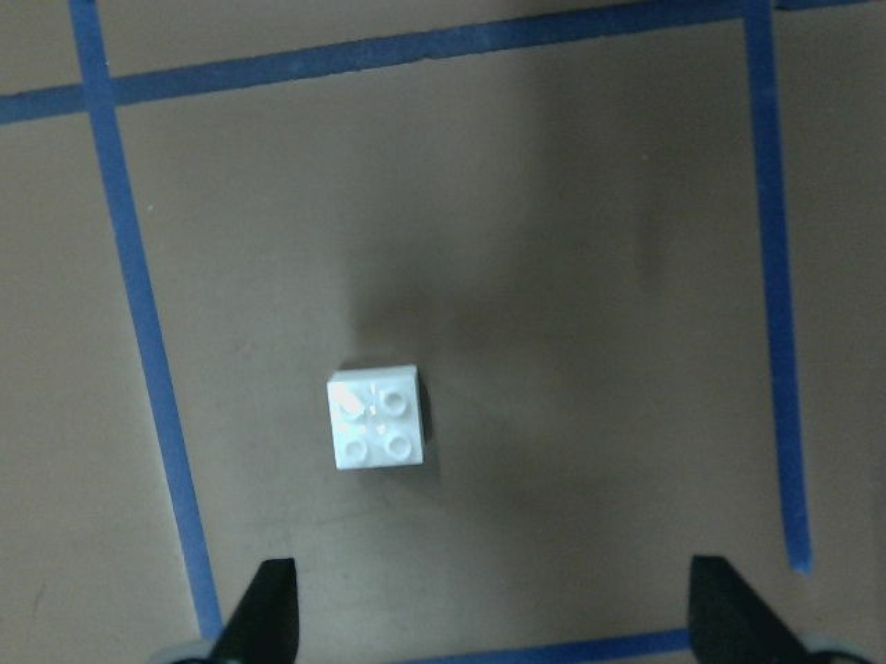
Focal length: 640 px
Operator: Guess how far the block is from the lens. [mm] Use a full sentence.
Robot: The camera is separated from the block by 226 mm.
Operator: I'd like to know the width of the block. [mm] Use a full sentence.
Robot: The real-world width of the block is close to 32 mm.
